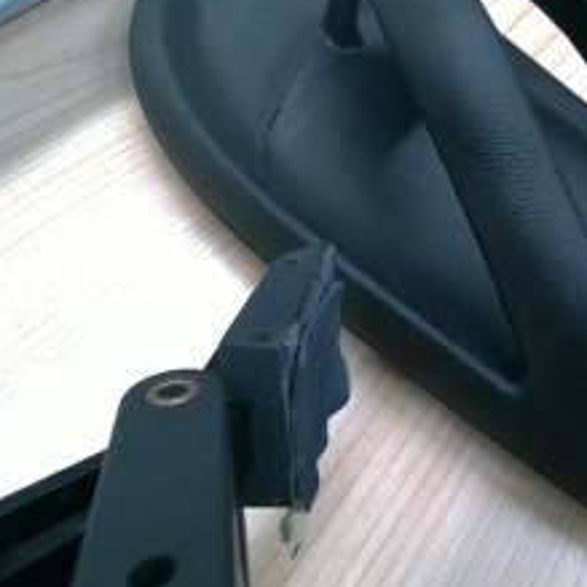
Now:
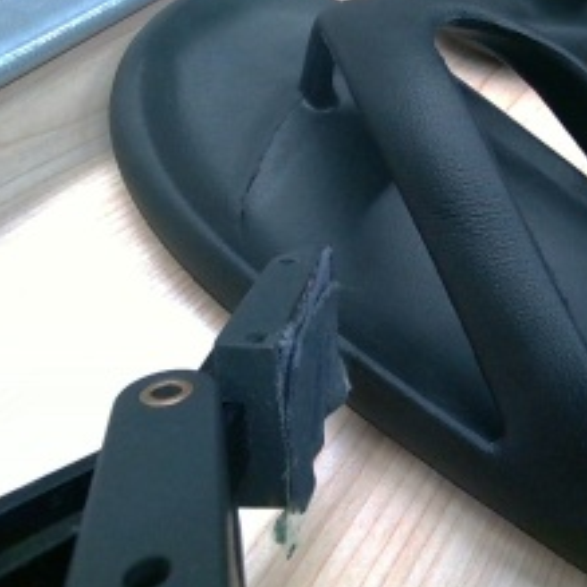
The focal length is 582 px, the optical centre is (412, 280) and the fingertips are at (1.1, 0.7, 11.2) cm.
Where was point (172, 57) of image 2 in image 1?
out of view
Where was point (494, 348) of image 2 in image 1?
[519, 289]
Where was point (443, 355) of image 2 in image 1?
[466, 294]
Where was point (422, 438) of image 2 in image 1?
[442, 379]
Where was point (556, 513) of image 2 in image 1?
[574, 454]
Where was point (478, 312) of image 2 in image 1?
[504, 252]
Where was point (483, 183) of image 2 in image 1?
[515, 121]
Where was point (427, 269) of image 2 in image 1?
[453, 208]
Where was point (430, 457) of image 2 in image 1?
[449, 398]
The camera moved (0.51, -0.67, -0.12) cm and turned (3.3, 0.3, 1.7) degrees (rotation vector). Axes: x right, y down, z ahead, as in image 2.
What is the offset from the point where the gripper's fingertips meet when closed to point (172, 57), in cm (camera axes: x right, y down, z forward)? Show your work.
In image 1: out of view, so can't triangulate
Depth by eye ≈ 18.3 cm
Right of the camera = (x - centre x) × depth / focal length = (172 - 412) × 18.3 / 582 = -7.5 cm
Down from the camera = (y - centre y) × depth / focal length = (57 - 280) × 18.3 / 582 = -7.0 cm
From the fingertips = (right, down, depth) - fingertips = (-7.5, -7.0, 18.3) - (1.1, 0.7, 11.2) = (-8.6, -7.7, 7.1) cm
Between the fingers? no
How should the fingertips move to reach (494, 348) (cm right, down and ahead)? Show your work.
In image 1: (519, 289)
Lens distortion: small
Corrected for the turn = (519, 289) rotated by (-3.3, -0.3, -1.7) degrees = (517, 319)
Parallax in y = 319 - 348 = -29 px
Pixels from centre = 319 - 280 = 39 px
Depth = (focal length × move down - pixels from centre × move ahead) / parallax = (582 × (-0.67) - 39 × (-0.12)) / (-29) = (-389.94 - (-4.68)) / (-29) = -385.26 / (-29) = 13.3 cm
Right of the camera = (x - centre x) × depth / focal length = (494 - 412) × 13.3 / 582 = 1.9 cm
Down from the camera = (y - centre y) × depth / focal length = (348 - 280) × 13.3 / 582 = 1.6 cm
From the fingertips = (right, down, depth) - fingertips = (1.9, 1.6, 13.3) - (1.1, 0.7, 11.2) = (0.8, 0.9, 2.1) cm
Between the fingers? no
